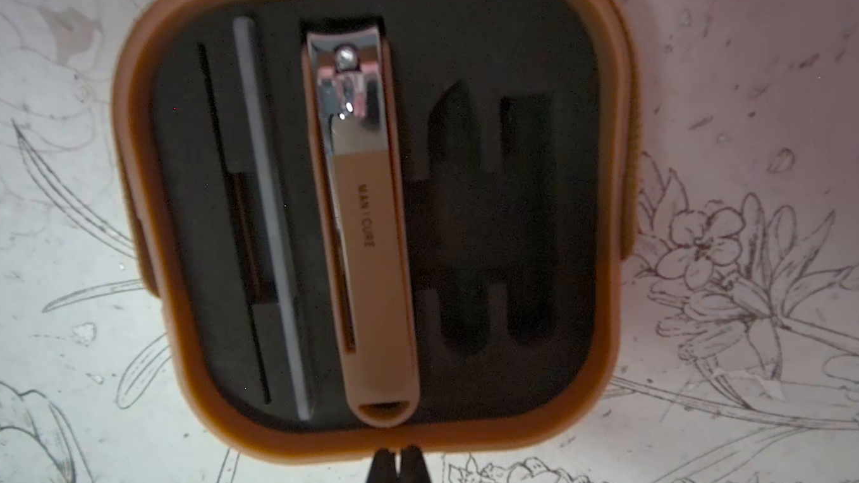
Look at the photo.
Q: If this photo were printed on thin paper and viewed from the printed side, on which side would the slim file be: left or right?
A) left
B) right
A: A) left
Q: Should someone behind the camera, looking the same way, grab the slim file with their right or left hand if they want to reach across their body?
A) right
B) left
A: A) right
